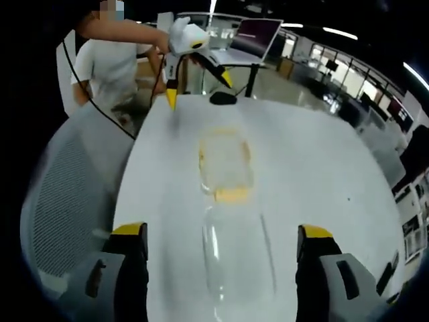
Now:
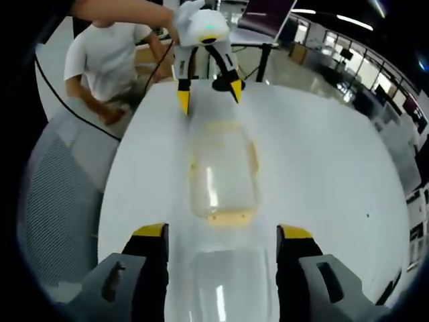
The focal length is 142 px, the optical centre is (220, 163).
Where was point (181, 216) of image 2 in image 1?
[193, 194]
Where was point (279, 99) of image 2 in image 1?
[265, 111]
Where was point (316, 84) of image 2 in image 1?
[303, 97]
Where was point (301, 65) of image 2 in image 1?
[288, 80]
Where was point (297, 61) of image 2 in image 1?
[284, 76]
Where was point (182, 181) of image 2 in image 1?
[192, 169]
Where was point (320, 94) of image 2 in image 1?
[307, 106]
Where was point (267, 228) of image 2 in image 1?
[261, 202]
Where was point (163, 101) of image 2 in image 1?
[170, 111]
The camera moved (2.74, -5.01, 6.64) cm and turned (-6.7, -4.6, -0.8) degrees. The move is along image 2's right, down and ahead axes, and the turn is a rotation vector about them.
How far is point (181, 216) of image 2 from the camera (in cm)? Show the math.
In image 1: (193, 194)
Lens distortion: too large to triangulate
Depth by eye: about 19.1 cm
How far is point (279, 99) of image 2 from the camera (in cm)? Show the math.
In image 1: (265, 111)
Lens distortion: too large to triangulate
Depth by eye: about 37.7 cm
